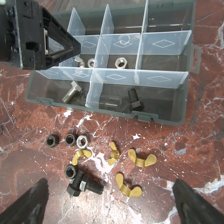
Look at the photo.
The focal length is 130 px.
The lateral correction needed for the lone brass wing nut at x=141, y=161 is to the right.
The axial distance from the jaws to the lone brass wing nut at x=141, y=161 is 9.1 centimetres.
